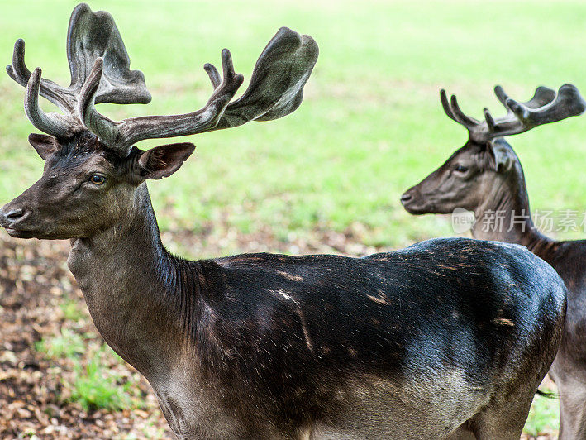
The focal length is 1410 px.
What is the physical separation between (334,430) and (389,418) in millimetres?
280

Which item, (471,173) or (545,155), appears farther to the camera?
(545,155)

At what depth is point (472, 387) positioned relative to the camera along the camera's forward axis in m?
6.73

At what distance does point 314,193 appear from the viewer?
66.1 ft

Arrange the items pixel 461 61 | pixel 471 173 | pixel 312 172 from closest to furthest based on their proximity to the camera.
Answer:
pixel 471 173 < pixel 312 172 < pixel 461 61

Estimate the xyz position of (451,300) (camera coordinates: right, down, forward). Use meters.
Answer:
(0.76, 0.39, 6.74)

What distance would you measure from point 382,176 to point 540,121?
37.1 feet

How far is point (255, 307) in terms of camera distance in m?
6.30

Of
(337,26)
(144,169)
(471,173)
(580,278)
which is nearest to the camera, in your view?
(144,169)

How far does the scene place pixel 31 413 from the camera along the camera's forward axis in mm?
10257

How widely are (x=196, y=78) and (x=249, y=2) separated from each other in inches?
977

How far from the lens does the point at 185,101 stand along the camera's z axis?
28237 mm

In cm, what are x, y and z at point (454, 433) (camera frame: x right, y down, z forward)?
(88, 117, 772)

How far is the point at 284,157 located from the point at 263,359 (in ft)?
57.3

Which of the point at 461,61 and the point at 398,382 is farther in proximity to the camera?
the point at 461,61

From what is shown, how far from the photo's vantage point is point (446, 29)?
51051 mm

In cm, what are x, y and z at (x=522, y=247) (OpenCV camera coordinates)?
(126, 15, 775)

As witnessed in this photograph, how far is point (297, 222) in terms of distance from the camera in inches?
705

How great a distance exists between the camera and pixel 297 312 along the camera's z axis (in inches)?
249

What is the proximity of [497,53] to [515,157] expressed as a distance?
3313 centimetres

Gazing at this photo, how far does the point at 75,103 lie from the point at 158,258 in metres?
0.85

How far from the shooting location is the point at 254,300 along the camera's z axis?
6.33 metres

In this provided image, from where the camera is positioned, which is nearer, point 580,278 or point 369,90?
point 580,278
